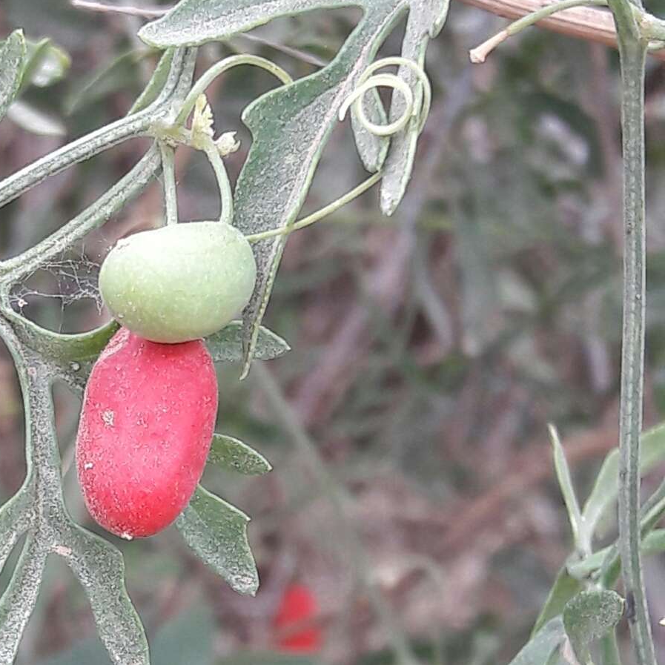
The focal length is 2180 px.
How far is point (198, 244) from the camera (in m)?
0.187
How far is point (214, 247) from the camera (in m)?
0.188
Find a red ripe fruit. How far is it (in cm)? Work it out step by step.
Pixel: (144, 431)
Endpoints: (123, 537), (164, 344)
Span in the image = √((164 − 123)² + (537 − 344)²) = 197 px
Real span ≈ 1.8 cm
Depth = focal length × real span / span in the image = 2180 × 1.8 / 197 = 19.9 cm
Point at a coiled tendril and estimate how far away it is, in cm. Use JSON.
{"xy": [398, 87], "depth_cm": 19.0}
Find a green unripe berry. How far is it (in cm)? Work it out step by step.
Pixel: (178, 280)
Endpoints: (102, 295), (254, 263)
Span in the image = √((254 − 102)² + (295 − 263)²) = 155 px
Real span ≈ 1.3 cm
Depth = focal length × real span / span in the image = 2180 × 1.3 / 155 = 18.3 cm
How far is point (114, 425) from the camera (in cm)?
19.7
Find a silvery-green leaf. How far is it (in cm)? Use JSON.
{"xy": [298, 148], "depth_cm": 19.2}
